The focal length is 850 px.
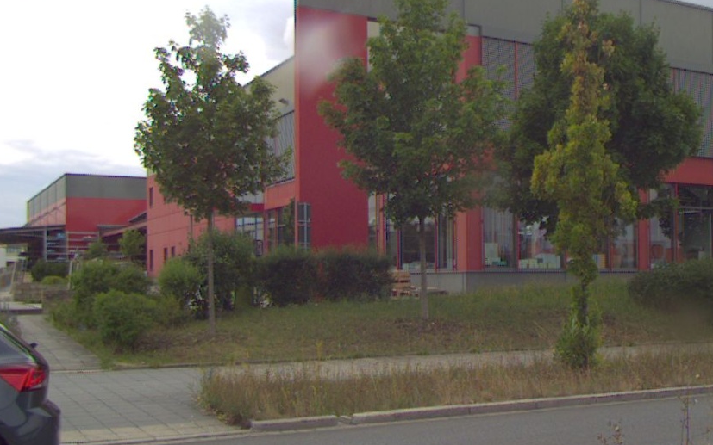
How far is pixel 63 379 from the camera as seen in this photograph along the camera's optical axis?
5408 mm

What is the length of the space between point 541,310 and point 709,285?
4.96m

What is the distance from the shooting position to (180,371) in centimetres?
1318

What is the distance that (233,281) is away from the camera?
2300 cm

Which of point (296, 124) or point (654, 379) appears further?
point (296, 124)

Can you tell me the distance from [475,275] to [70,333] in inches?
940

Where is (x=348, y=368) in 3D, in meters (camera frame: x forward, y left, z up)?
(12.49, 0.11, -2.09)

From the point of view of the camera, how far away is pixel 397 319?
19.4 metres

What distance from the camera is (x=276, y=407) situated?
997cm

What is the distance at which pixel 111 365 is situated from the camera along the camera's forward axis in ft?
18.5

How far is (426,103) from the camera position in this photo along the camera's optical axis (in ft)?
59.8

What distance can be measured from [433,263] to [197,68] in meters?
15.8

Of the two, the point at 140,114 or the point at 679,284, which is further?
the point at 679,284

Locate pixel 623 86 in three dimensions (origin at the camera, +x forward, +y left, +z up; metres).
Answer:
(20.54, -6.52, 3.19)

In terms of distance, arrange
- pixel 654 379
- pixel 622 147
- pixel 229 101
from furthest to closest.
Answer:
1. pixel 622 147
2. pixel 229 101
3. pixel 654 379

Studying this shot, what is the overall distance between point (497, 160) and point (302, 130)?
890cm

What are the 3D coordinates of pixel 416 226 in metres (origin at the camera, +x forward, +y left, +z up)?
(20.06, -1.44, -0.10)

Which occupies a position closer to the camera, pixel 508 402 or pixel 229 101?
pixel 508 402

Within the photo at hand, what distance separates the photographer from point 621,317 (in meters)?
21.9

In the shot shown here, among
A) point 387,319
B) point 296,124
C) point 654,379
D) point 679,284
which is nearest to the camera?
point 654,379

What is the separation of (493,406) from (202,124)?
8.71 metres

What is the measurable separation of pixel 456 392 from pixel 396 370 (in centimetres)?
224

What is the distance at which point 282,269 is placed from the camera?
23873 mm
